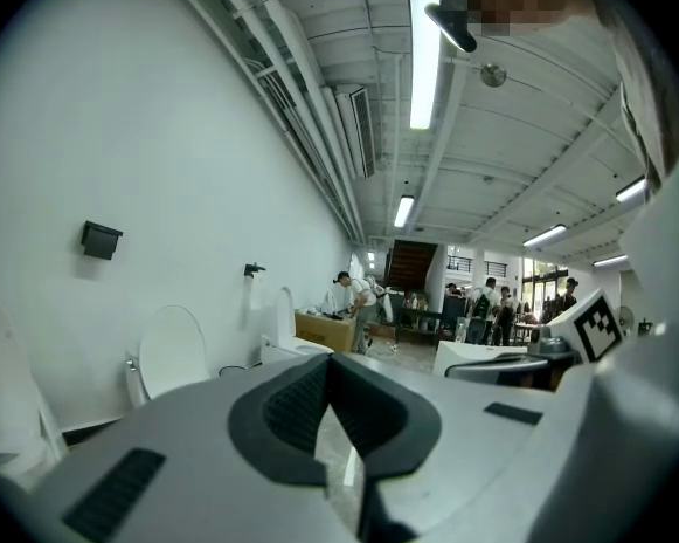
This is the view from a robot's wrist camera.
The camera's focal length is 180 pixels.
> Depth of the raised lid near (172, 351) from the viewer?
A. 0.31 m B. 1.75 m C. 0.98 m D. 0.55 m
D.
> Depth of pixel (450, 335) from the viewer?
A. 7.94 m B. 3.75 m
B.
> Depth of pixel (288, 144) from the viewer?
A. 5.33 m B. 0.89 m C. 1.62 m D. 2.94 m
C.
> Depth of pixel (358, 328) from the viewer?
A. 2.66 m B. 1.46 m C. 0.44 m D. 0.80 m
A.
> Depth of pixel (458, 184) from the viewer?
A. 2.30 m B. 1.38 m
A.
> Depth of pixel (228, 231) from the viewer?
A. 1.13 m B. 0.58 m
A.
